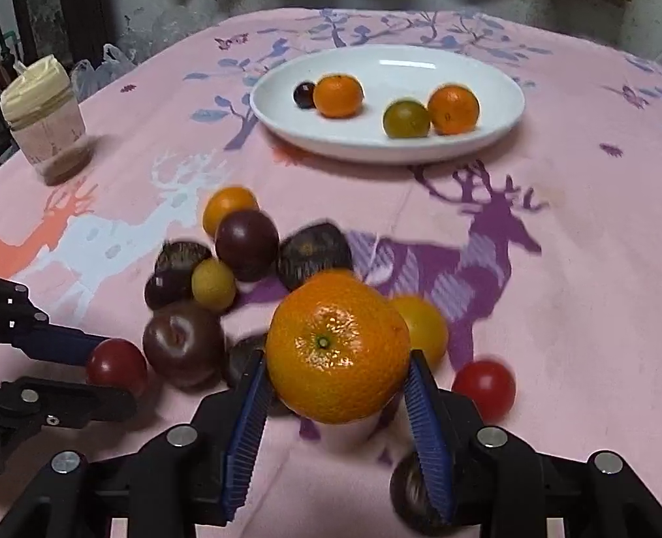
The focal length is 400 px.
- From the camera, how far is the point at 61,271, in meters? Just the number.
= 0.250
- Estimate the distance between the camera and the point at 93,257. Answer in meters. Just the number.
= 0.258
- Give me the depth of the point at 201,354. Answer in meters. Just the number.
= 0.171
